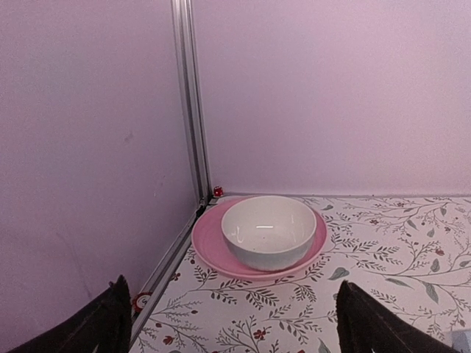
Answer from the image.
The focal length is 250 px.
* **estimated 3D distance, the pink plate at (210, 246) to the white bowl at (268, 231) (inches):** 3.3
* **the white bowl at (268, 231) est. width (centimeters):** 10.9
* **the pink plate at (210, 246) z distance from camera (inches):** 13.2
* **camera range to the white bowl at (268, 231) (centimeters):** 33.3
